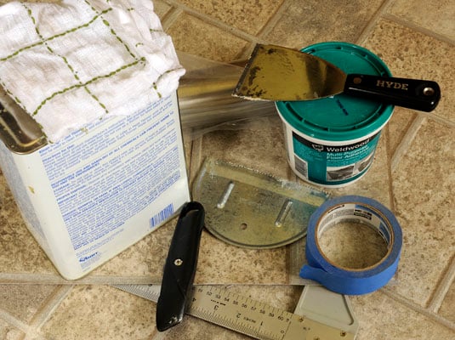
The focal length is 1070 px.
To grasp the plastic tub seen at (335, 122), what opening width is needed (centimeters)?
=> 11.1 centimeters
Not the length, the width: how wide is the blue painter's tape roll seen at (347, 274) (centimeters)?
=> 10.0 centimeters
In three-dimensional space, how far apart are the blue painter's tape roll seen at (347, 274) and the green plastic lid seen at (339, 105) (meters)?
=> 0.173 meters
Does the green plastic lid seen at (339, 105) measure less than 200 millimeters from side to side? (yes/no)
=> Yes
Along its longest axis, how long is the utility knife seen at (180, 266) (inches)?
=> 5.3 inches
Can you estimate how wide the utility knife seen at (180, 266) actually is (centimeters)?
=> 3.0 centimeters
